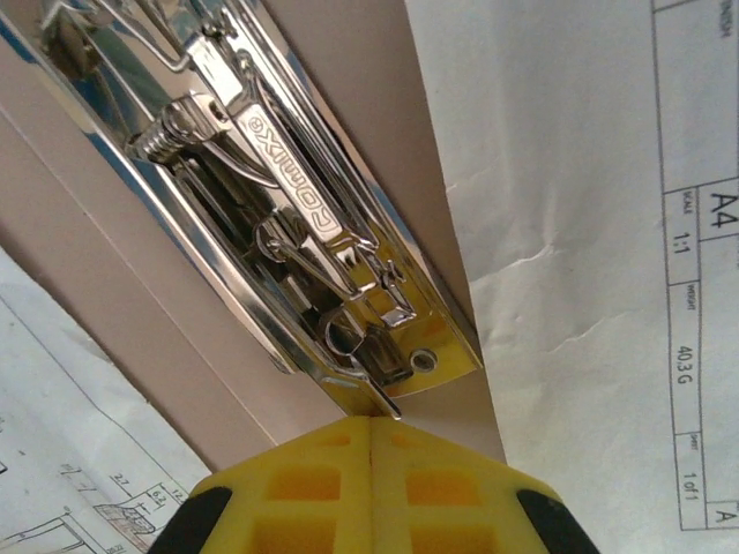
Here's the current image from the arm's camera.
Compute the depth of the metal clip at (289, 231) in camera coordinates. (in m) 0.084
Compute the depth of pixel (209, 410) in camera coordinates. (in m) 0.108
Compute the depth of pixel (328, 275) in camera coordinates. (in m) 0.086
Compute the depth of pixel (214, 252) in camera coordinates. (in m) 0.084
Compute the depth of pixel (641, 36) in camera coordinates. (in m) 0.061
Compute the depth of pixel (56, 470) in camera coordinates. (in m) 0.131
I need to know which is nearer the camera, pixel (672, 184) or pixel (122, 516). pixel (672, 184)
